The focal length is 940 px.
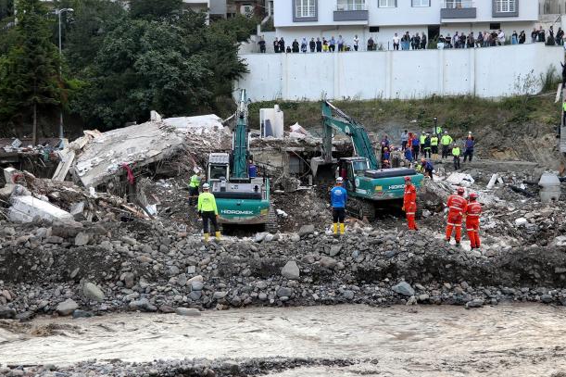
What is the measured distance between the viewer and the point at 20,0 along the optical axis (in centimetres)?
4139

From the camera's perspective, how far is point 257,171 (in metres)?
30.8

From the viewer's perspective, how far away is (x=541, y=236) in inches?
916

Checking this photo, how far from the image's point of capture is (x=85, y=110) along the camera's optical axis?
43.6m

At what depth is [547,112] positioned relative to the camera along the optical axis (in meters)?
39.9

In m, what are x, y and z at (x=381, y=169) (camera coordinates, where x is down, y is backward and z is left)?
(-0.57, -28.67, -3.00)

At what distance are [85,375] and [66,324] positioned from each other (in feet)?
12.7

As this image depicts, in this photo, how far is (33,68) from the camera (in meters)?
40.0

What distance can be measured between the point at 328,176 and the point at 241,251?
13.6 m

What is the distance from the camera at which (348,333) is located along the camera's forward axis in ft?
53.8

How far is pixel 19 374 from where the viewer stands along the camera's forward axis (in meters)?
13.1

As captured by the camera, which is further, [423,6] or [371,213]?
[423,6]

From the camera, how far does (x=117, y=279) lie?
18446mm

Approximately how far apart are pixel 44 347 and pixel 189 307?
3273mm

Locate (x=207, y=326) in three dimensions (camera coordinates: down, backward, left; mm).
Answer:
(2440, -16720, 1342)

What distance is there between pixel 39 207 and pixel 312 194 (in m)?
10.5

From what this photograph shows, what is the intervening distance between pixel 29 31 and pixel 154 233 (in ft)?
73.4

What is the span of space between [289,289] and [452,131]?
24663mm

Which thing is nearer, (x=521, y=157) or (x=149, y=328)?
(x=149, y=328)

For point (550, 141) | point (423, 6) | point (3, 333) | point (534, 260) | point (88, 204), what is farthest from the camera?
point (423, 6)

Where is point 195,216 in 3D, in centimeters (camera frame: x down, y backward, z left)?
(80, -2721, 251)

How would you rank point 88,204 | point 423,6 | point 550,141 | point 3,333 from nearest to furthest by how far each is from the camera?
point 3,333
point 88,204
point 550,141
point 423,6

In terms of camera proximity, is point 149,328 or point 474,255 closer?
point 149,328
